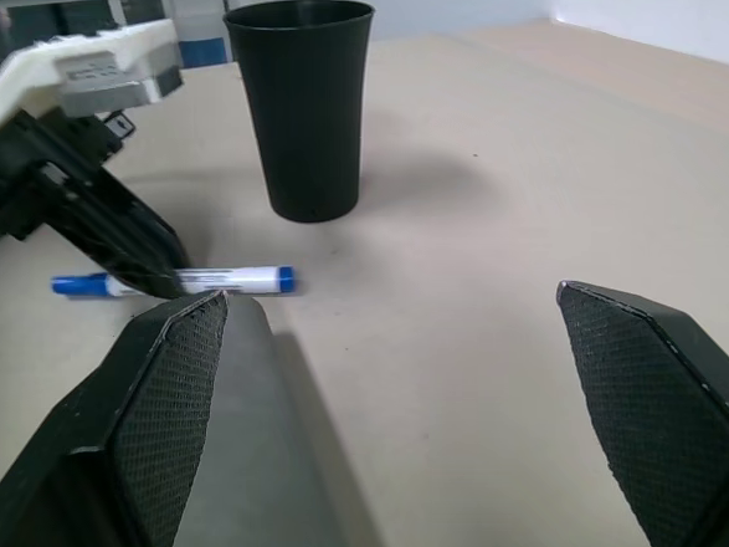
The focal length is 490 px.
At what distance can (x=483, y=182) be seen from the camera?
1.130ft

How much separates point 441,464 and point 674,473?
0.382 feet

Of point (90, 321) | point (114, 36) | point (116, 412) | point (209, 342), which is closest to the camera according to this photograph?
point (116, 412)

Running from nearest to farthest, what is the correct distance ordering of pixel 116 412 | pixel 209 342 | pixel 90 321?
pixel 116 412, pixel 209 342, pixel 90 321

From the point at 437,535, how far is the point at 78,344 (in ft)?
0.599

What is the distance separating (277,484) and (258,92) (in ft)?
0.639

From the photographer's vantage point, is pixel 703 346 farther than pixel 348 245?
No

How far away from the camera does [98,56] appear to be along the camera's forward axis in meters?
0.172

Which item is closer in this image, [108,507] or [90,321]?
[108,507]

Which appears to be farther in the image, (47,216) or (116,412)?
(47,216)

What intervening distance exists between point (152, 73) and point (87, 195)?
6.3 centimetres

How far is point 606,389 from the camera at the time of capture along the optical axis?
8.4 cm

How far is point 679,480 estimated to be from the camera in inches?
2.59

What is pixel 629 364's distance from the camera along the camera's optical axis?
7.8 cm

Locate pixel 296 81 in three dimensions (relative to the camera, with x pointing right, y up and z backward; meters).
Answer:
(-0.035, 0.097, -0.248)

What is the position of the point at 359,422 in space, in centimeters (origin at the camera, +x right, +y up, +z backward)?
(-0.2, -5.8, -19.1)

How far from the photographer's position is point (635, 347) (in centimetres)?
7.7

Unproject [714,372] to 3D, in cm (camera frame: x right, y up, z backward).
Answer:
(4.5, -1.3, -6.5)

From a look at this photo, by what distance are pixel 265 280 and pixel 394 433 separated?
0.096 meters

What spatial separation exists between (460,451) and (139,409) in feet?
0.462

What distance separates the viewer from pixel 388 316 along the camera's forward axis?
23.9 centimetres

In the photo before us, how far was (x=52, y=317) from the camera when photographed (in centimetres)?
24.5

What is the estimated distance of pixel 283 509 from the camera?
0.141m
